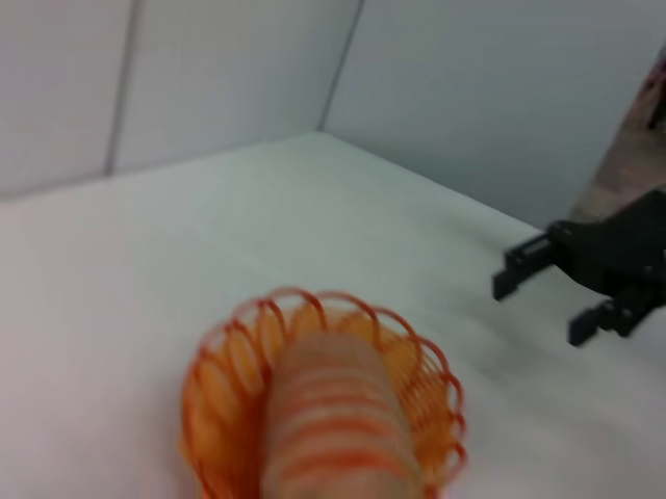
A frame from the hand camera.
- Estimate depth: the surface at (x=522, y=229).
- 30.4 in
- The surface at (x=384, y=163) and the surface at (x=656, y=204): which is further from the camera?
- the surface at (x=384, y=163)
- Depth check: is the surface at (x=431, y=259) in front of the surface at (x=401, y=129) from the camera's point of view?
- yes
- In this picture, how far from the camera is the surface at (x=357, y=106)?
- 33.7 in
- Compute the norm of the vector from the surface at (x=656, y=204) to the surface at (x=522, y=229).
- 13.7 in
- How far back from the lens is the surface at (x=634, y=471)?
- 15.9 in
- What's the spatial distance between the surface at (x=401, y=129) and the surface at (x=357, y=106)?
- 2.7 in
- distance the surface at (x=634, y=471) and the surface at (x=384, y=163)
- 20.5 in
